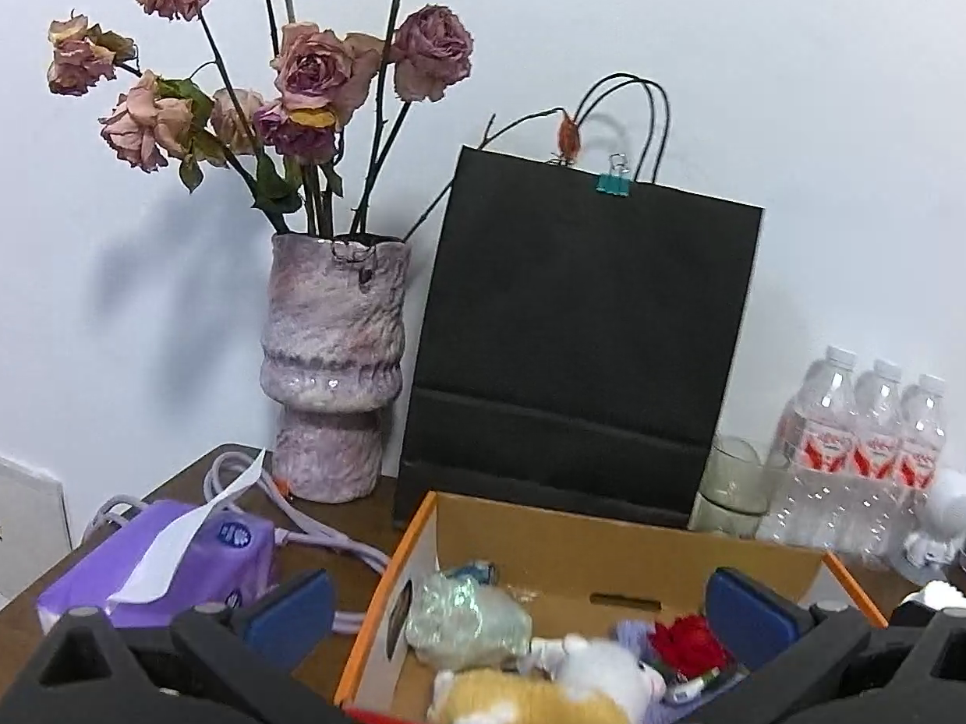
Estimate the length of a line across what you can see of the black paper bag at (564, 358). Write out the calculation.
Real size ~ 25.1 cm
Opposite edges: (422, 331), (723, 390)
Size in the image = sqrt((723 - 422)**2 + (390 - 331)**2) = 307 px
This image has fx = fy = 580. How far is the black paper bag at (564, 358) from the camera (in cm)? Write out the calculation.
Depth = focal length * real size / size in the image = 580 * 25.1 / 307 = 47.4 cm
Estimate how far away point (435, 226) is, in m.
0.55
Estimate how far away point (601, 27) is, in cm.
47.6
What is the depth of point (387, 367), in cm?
51.1
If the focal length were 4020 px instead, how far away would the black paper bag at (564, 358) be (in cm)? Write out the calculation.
Depth = focal length * real size / size in the image = 4020 * 25.1 / 307 = 328.7 cm
